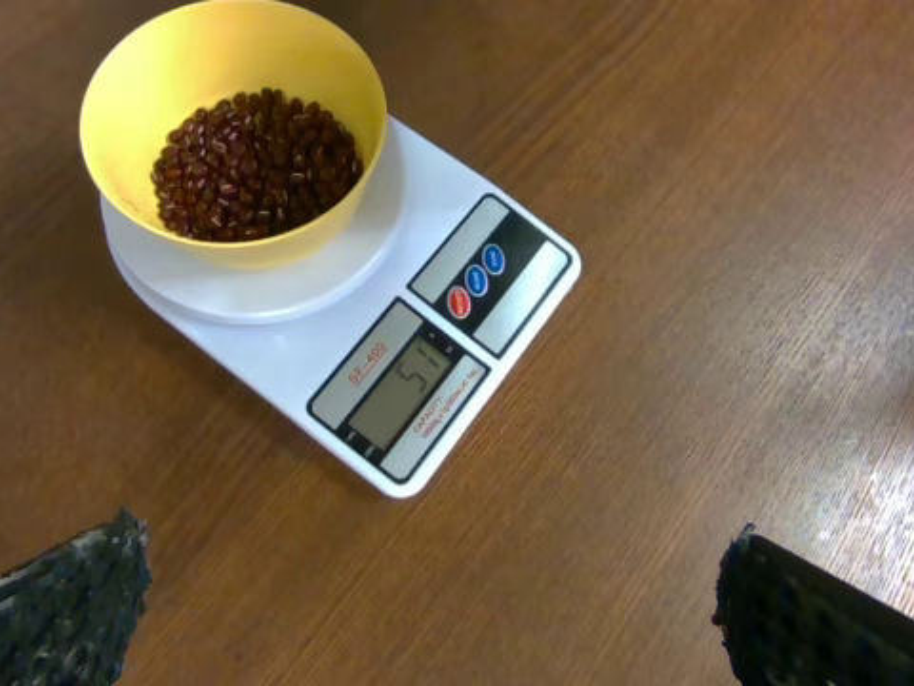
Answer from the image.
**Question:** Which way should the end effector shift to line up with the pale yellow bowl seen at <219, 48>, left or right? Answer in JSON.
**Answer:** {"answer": "left"}

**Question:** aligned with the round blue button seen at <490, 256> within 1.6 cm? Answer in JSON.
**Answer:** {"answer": false}

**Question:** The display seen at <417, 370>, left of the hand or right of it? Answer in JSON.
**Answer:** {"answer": "left"}

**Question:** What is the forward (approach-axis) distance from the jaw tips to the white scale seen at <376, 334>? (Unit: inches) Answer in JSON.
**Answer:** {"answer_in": 7.4}

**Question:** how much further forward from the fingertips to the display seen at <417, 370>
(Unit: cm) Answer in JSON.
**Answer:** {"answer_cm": 18.1}

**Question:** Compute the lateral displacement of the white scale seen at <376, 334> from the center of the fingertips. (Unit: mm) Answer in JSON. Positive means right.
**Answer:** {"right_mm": -30}

